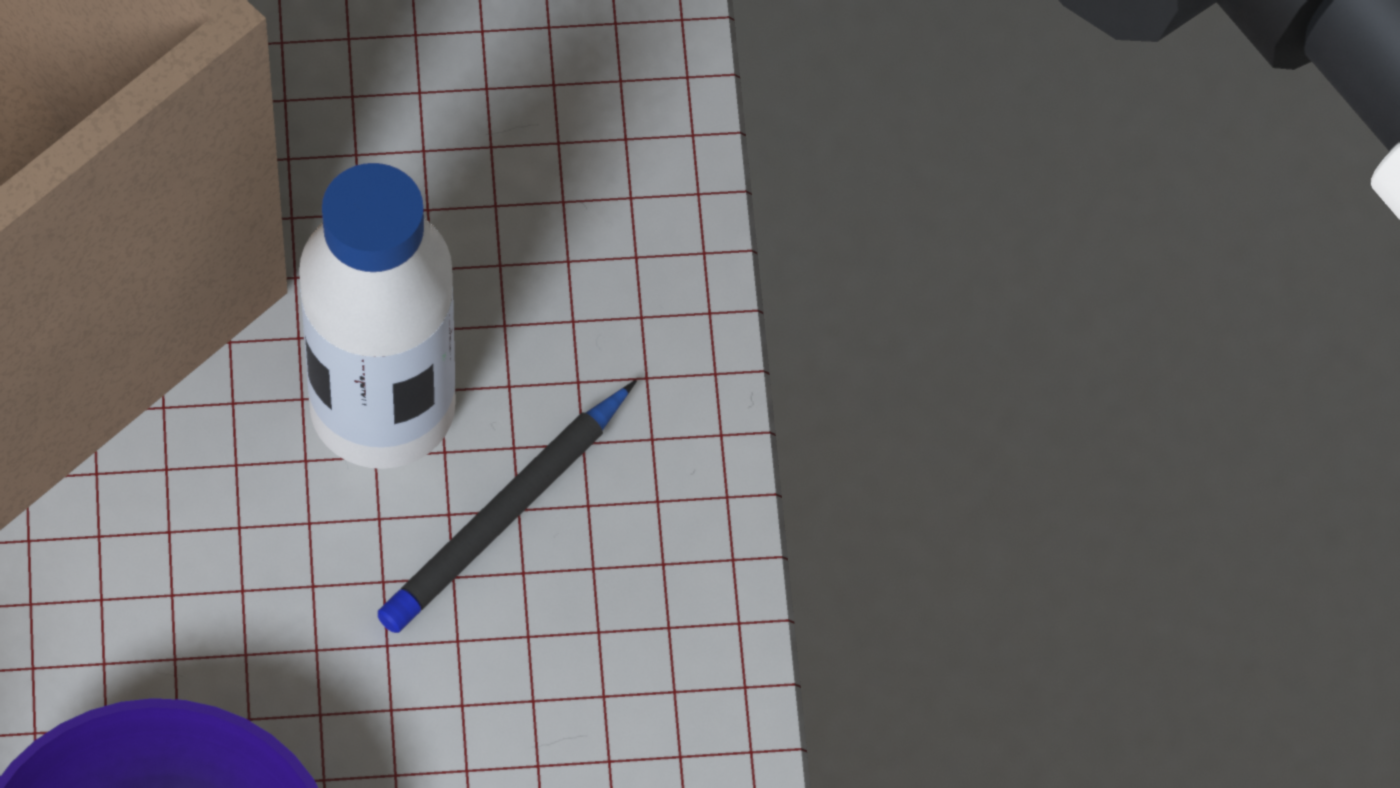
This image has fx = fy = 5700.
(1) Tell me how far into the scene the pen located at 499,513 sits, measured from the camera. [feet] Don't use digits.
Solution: Six feet.
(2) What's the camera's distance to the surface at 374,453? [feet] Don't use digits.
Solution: Six feet.
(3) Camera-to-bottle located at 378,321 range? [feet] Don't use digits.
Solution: Six feet.
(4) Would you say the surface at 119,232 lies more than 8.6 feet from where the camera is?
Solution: No.
